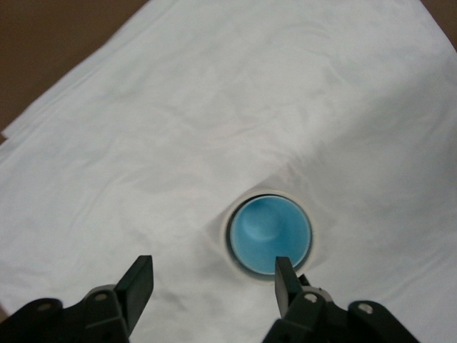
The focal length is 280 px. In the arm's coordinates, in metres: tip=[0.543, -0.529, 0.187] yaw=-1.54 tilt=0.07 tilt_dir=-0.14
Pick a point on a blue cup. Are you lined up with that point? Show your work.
Blue cup: at (268, 228)
Where the gripper would land: (221, 221)
Gap right in the picture: about 0.059 m
Gap up in the picture: about -0.009 m
Picture right, in the arm's axes = (cos(yaw), sin(yaw)) = (cos(-1.54), sin(-1.54)) = (0.031, -1.000)
Picture up, in the arm's axes = (-sin(yaw), cos(yaw)) = (1.000, 0.031)
Move = gap right * picture right + gap up * picture up = 0.059 * (0.031, -1.000) + (-0.009) * (1.000, 0.031) = (-0.007, -0.059) m
New position = tip + move = (0.543, -0.529) + (-0.007, -0.059) = (0.536, -0.588) m
Length of the move = sqrt((-0.007)^2 + (-0.059)^2) = 0.059 m
Lined up (within 0.02 m)? 0.059 >= 0.02, so no
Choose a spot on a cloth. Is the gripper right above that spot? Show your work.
Cloth: at (321, 101)
Where the gripper would land: (221, 221)
Gap right in the picture: about 0.125 m
Gap up in the picture: about 0.144 m
Picture right, in the arm's axes = (cos(yaw), sin(yaw)) = (cos(-1.54), sin(-1.54)) = (0.031, -1.000)
Picture up, in the arm's axes = (-sin(yaw), cos(yaw)) = (1.000, 0.031)
Move = gap right * picture right + gap up * picture up = 0.125 * (0.031, -1.000) + 0.144 * (1.000, 0.031) = (0.148, -0.121) m
New position = tip + move = (0.543, -0.529) + (0.148, -0.121) = (0.691, -0.650) m
Length of the move = sqrt(0.148^2 + (-0.121)^2) = 0.191 m
Lined up (within 0.02 m)? 0.191 >= 0.02, so no
